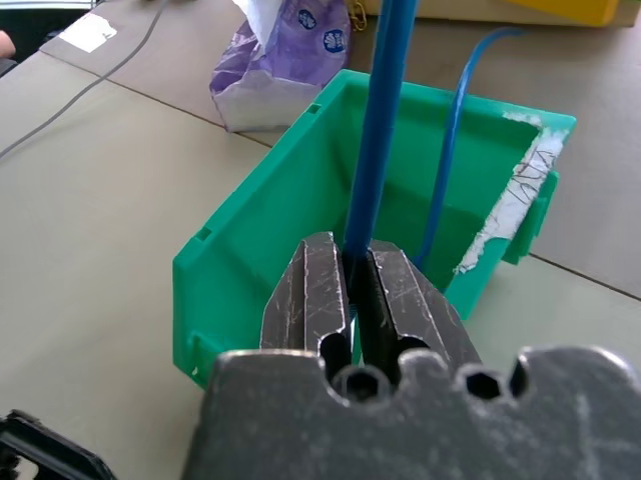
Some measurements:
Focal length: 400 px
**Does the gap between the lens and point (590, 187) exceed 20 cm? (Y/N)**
Y

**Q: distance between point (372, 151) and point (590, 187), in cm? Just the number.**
22.3

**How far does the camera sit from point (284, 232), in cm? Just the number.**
22.8

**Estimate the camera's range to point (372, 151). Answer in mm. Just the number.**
78

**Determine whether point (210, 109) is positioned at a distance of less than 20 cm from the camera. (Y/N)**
N

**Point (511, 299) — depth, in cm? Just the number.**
21.2

